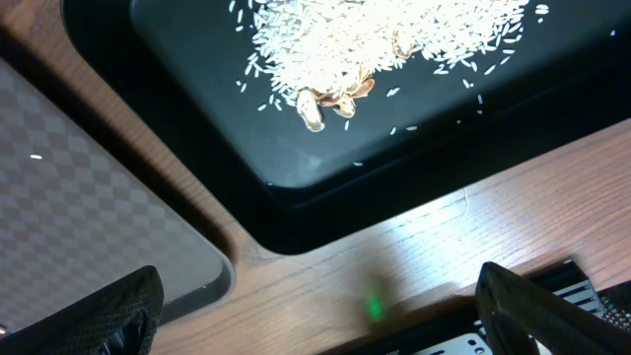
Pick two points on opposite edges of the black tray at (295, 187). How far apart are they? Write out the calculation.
Real span ≈ 23.3 cm
Edges: (150, 127), (605, 127)
Span in pixels = 605 - 150 = 455 px
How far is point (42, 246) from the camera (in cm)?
27.1
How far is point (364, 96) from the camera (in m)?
0.196
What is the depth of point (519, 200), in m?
0.240
